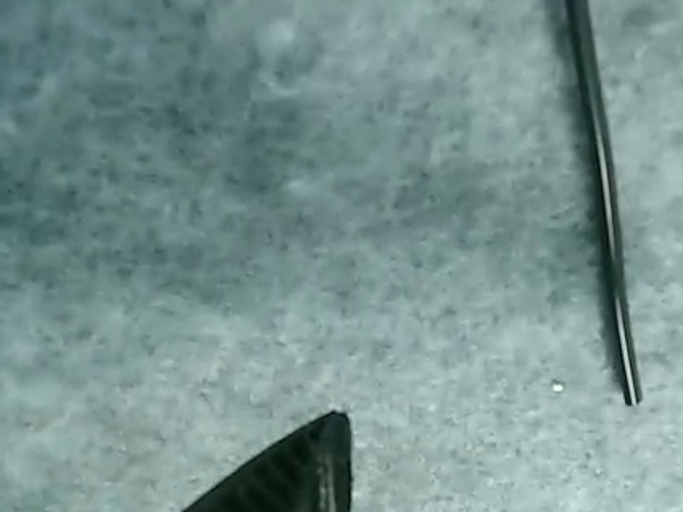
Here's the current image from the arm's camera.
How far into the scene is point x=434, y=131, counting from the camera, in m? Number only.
0.132
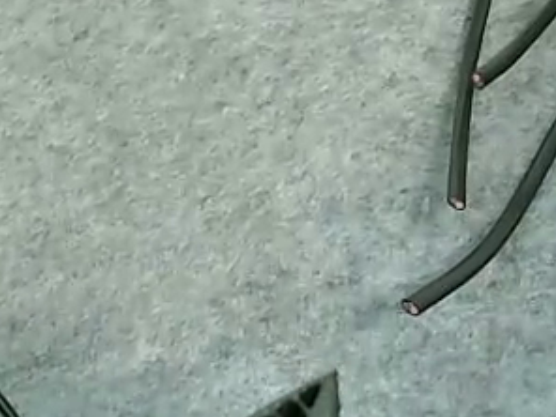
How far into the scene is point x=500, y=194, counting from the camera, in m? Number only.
0.232
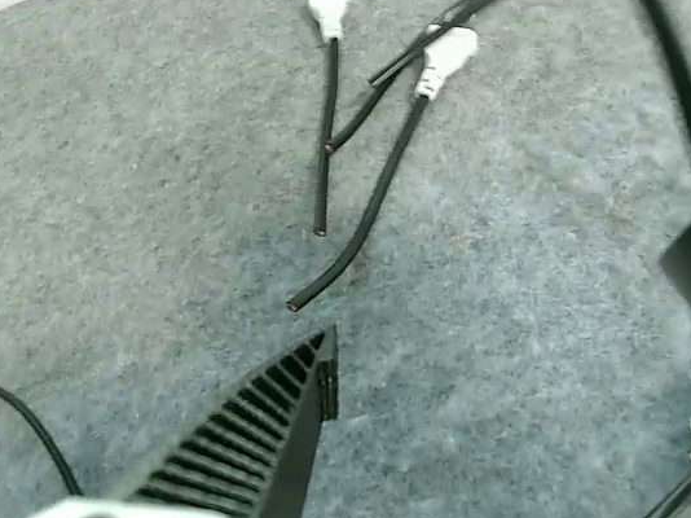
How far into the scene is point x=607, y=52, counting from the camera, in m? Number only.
0.255
